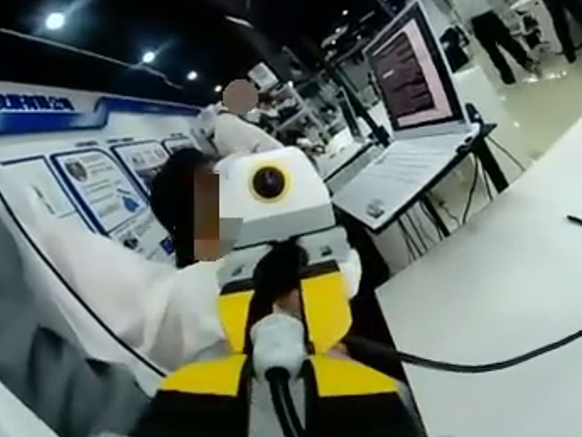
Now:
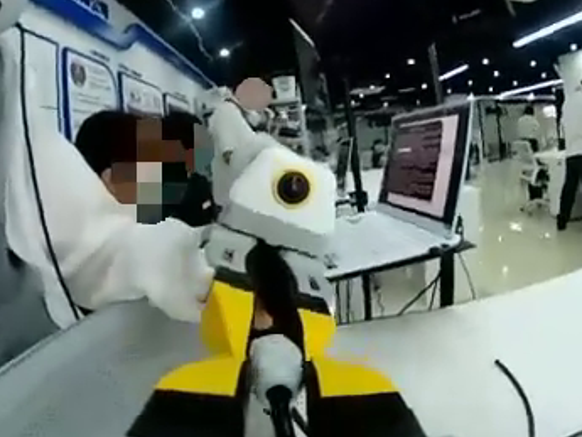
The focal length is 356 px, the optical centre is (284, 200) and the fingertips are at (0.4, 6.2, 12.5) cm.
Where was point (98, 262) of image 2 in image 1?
[170, 325]
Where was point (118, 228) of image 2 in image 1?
[173, 287]
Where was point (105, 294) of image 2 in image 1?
[188, 350]
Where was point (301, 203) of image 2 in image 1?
[283, 191]
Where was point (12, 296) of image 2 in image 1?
[107, 398]
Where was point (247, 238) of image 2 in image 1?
[259, 248]
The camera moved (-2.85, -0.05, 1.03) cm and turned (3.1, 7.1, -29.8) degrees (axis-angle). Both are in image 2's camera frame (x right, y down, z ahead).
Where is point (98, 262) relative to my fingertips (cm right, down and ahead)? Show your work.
Same point in image 1: (170, 325)
Lens distortion: too large to triangulate
Depth by eye ≈ 30.4 cm
Right of the camera ≈ -17.8 cm
Down from the camera ≈ 5.9 cm
Offset = (right, down, depth) - fingertips = (-17.8, 5.9, 30.4) - (0.4, 6.2, 12.5) = (-18.2, -0.3, 17.9) cm
Between the fingers? no
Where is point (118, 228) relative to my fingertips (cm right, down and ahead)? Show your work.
Same point in image 1: (173, 287)
Lens distortion: too large to triangulate
Depth by eye ≈ 32.1 cm
Right of the camera ≈ -16.2 cm
Down from the camera ≈ 2.8 cm
Offset = (right, down, depth) - fingertips = (-16.2, 2.8, 32.1) - (0.4, 6.2, 12.5) = (-16.6, -3.4, 19.6) cm
Between the fingers? no
